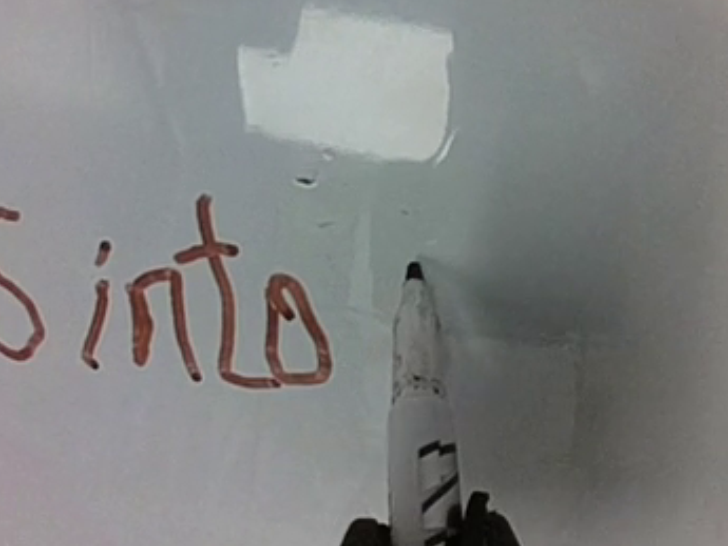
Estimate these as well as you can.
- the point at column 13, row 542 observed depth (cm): 20.3
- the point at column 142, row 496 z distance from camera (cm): 18.6
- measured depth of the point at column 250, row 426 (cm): 17.3
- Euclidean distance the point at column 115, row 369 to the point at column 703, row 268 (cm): 14.0
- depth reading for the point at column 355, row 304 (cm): 15.8
